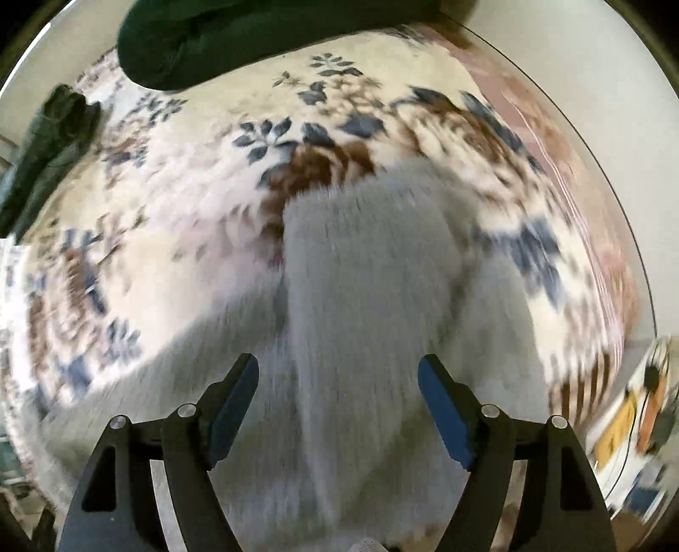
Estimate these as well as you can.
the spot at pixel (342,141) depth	263 millimetres.
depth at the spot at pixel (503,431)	60 millimetres.
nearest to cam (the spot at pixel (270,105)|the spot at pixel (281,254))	The spot at pixel (281,254).
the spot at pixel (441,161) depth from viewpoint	257 millimetres.
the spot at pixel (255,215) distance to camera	254 millimetres.
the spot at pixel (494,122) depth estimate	269 millimetres.
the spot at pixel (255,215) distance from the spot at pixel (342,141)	129 millimetres.
